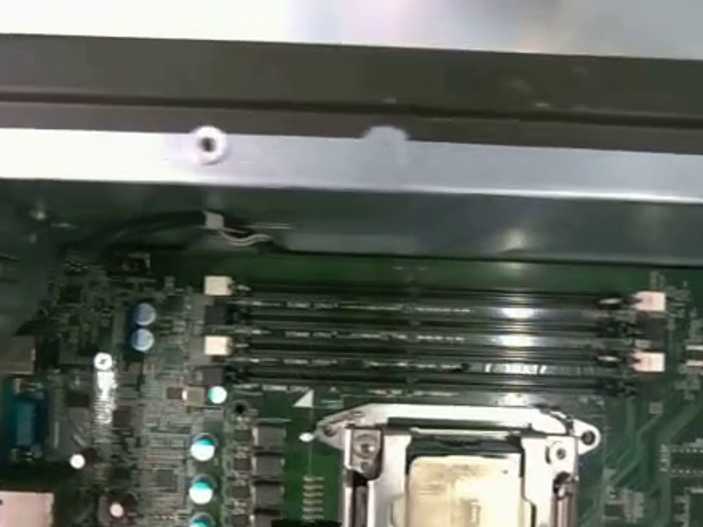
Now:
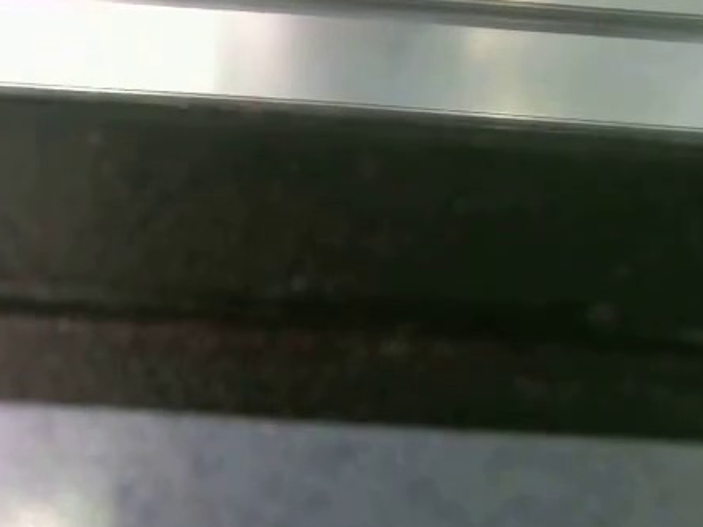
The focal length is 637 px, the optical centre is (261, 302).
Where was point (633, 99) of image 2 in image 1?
out of view
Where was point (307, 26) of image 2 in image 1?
out of view
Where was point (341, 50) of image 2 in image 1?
[505, 8]
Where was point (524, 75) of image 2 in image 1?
[653, 24]
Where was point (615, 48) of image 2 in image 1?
out of view
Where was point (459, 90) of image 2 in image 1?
[600, 38]
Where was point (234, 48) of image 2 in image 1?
[419, 9]
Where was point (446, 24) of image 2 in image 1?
out of view
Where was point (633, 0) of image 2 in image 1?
out of view
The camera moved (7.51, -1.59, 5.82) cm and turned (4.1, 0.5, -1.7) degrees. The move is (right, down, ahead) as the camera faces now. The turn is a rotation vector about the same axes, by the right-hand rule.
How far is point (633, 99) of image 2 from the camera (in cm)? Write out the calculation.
Same point in image 1: out of view, so can't triangulate
Depth: about 20.9 cm
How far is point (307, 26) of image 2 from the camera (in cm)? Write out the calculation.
Same point in image 1: out of view, so can't triangulate
Depth: about 21.1 cm
